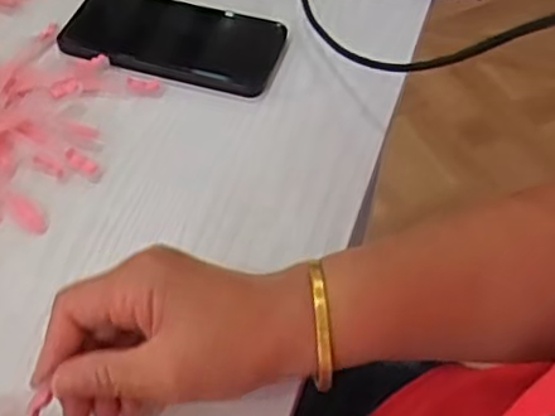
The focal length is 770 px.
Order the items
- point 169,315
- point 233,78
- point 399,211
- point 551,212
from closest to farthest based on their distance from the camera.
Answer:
point 169,315, point 551,212, point 233,78, point 399,211

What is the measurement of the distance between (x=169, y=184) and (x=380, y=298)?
17.6 cm

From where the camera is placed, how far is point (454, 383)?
1.478ft

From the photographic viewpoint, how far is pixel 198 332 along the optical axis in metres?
0.330

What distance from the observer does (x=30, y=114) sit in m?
0.491

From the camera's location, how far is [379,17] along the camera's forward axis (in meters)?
0.616

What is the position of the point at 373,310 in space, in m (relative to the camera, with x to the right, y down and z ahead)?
(0.041, 0.044, 0.353)

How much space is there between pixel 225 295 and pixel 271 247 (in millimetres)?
123

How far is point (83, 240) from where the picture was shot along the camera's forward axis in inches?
17.79

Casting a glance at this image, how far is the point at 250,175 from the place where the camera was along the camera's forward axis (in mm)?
488

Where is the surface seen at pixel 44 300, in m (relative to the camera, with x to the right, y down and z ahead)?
(-0.131, 0.052, 0.424)

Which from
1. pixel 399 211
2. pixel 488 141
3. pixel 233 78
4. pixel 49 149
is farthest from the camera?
pixel 488 141

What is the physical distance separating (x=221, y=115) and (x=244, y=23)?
0.305 ft

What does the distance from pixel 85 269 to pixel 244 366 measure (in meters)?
0.148

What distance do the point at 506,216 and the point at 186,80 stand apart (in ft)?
0.786

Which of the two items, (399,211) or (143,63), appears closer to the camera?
(143,63)

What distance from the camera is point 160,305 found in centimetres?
32.7

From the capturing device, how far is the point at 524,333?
38.5 centimetres

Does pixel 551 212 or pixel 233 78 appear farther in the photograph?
pixel 233 78

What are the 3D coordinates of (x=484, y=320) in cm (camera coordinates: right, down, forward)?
(9.4, 5.1, 37.8)

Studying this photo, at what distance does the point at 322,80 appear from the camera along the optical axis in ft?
1.760

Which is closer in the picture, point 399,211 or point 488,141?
point 399,211

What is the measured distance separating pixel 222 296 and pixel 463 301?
111 mm
